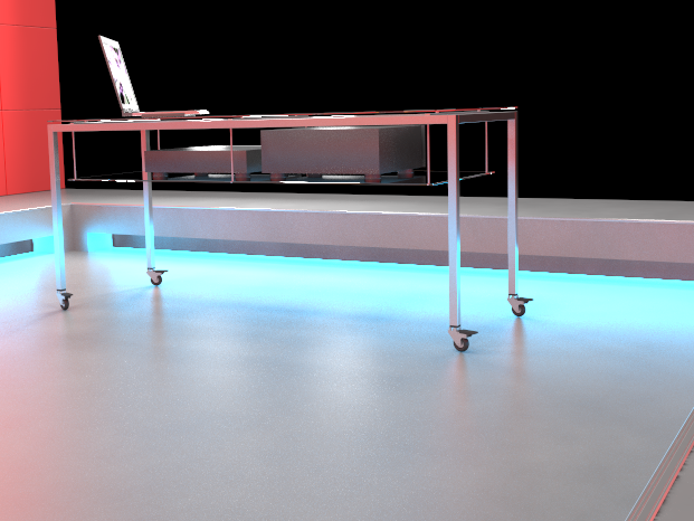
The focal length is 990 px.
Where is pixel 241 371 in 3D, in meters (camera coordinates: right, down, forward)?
(-0.29, 0.30, 2.69)

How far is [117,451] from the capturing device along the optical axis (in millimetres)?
2071

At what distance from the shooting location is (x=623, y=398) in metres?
2.41

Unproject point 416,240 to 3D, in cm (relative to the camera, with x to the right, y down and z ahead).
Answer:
(29, -8, 423)

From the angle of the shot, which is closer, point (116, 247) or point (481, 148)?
point (481, 148)

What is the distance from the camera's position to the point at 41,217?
194 inches

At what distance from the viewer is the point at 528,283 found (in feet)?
13.0

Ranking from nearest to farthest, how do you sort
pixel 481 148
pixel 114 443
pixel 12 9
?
1. pixel 114 443
2. pixel 481 148
3. pixel 12 9

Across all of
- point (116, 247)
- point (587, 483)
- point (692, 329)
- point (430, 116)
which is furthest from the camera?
point (116, 247)

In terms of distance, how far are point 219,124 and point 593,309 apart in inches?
55.5

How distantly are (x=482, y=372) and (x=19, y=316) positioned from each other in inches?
67.8

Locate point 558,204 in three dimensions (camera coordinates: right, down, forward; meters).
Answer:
(0.94, -0.25, 4.49)

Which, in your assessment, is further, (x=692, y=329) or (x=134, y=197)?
(x=134, y=197)

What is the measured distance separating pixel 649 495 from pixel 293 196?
4145 mm

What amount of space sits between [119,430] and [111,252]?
297 cm

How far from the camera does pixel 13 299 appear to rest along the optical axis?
12.5ft

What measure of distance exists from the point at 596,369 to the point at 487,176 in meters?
2.32

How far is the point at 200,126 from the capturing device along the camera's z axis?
3174 millimetres

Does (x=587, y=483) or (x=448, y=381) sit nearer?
(x=587, y=483)

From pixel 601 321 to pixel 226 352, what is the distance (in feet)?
4.00

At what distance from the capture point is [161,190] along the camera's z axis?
5816mm

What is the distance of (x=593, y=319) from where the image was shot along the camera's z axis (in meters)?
3.28

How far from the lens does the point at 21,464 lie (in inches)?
78.6
